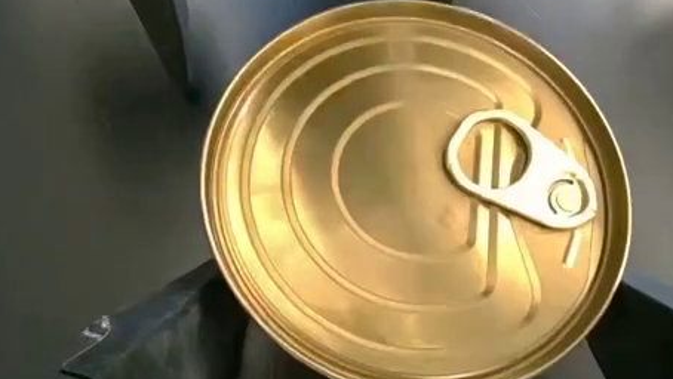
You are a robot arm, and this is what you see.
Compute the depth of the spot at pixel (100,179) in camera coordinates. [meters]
0.128 meters

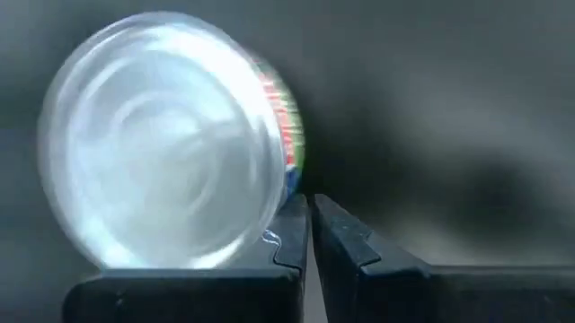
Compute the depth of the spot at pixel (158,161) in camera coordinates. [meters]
0.104 meters

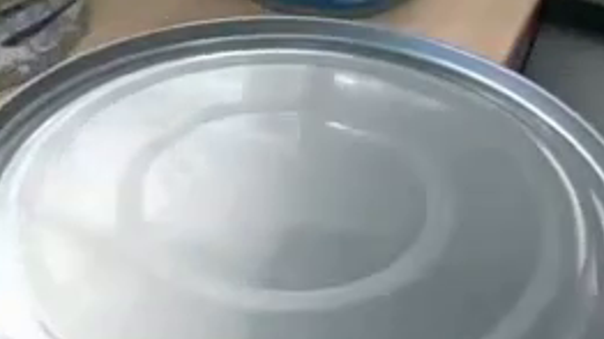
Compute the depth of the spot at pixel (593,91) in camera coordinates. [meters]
0.482 meters

